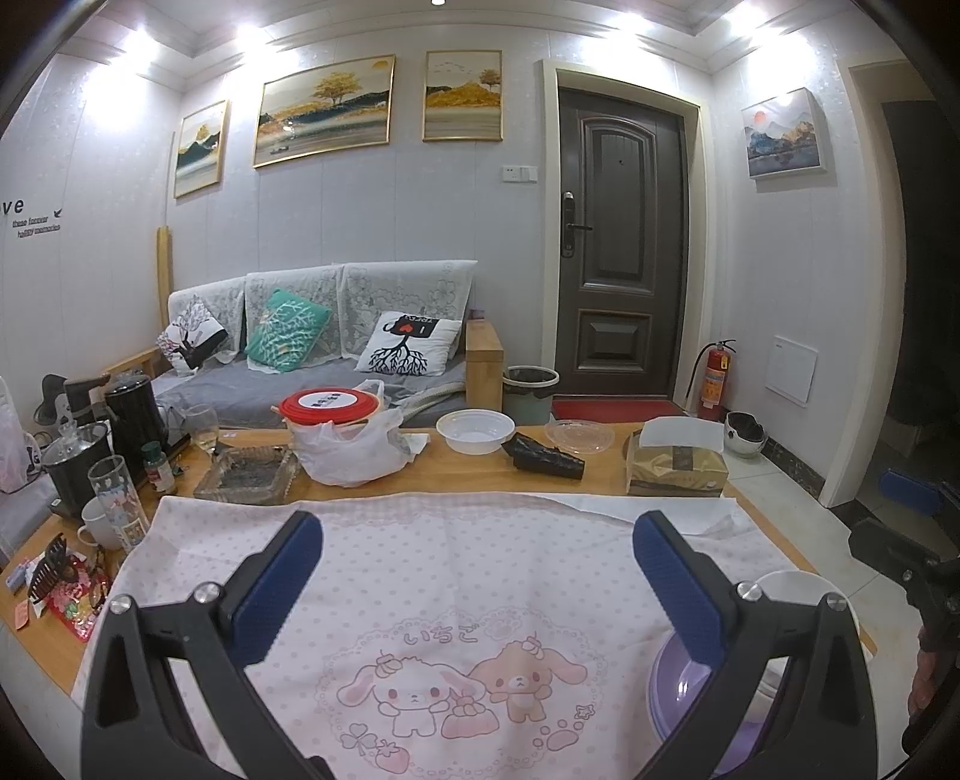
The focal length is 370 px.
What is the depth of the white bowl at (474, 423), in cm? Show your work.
Physical size ≈ 13.9 cm
Edge pixels: (438, 432), (513, 432)
Apparent size = 513 - 438 = 75 px
Distance = focal length * physical size / apparent size = 370 * 13.9 / 75 = 68.6 cm
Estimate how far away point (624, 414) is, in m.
1.996
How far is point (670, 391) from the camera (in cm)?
223.7
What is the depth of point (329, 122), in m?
1.377
